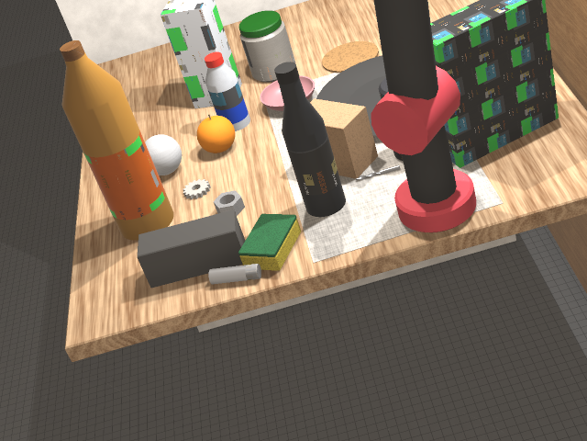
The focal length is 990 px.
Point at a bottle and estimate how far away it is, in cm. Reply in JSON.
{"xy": [308, 147], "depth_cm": 135.8}
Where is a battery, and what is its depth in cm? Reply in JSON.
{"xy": [235, 274], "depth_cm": 135.0}
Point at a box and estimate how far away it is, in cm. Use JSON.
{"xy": [496, 73], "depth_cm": 138.3}
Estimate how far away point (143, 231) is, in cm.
149.5
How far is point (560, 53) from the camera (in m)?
1.888
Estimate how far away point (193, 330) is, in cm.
250.9
